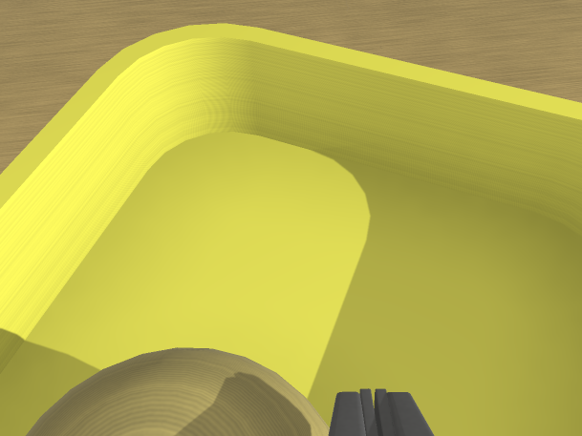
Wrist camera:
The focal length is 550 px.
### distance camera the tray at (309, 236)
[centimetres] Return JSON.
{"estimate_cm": 18.2}

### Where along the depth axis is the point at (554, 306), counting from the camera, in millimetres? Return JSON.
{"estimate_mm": 166}

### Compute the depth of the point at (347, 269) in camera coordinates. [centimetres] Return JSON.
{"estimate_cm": 17.5}

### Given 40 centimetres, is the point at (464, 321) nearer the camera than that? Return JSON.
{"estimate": true}

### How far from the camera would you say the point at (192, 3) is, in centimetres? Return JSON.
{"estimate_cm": 26.8}

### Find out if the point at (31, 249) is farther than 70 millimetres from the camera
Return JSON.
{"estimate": true}

